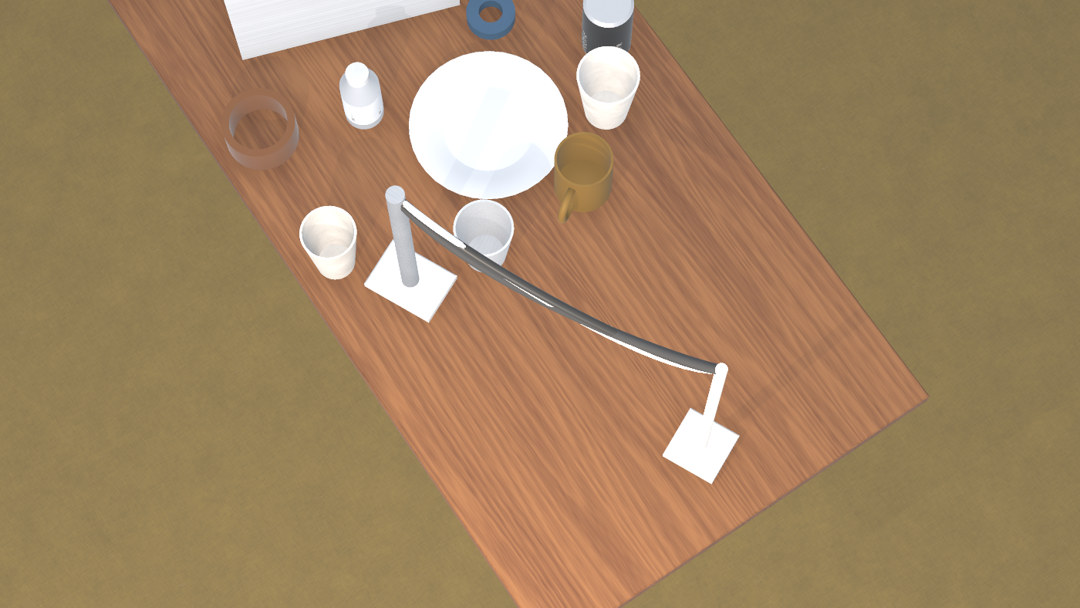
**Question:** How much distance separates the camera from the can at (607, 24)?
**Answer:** 2.90 meters

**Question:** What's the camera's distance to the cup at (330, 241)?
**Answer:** 2.92 meters

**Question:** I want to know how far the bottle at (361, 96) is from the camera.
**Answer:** 2.89 meters

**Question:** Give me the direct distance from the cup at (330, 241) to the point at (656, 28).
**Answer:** 1.24 meters

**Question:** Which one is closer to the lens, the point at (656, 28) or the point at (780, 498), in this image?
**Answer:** the point at (780, 498)

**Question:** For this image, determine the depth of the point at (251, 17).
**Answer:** 2.91 meters

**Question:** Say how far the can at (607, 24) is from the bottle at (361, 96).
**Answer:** 0.33 meters

